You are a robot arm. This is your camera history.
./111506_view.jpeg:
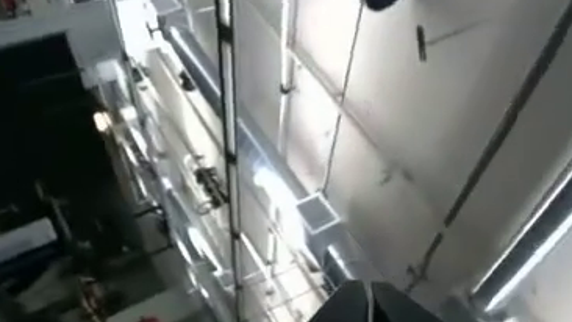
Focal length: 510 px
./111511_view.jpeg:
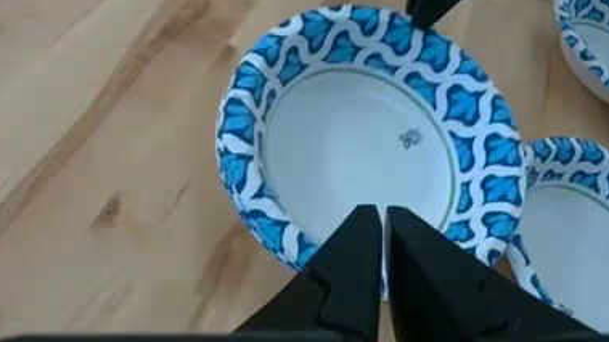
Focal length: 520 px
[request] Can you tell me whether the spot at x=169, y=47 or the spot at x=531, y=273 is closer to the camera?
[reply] the spot at x=531, y=273
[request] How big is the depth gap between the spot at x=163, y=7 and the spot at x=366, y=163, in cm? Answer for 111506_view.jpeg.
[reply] 94 cm
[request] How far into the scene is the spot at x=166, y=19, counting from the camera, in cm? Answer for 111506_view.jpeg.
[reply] 323 cm
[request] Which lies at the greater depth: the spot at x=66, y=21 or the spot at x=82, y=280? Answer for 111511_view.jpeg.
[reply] the spot at x=66, y=21
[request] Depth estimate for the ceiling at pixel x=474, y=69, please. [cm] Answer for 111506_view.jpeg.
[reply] 160 cm
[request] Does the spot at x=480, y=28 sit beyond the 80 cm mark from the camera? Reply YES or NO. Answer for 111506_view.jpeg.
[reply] YES
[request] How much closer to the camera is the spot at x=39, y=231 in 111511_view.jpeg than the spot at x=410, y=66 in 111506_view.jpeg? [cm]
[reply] 158 cm
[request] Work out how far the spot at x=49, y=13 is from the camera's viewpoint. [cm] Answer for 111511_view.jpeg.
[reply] 35 cm
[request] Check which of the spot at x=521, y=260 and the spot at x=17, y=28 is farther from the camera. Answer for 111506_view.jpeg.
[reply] the spot at x=17, y=28
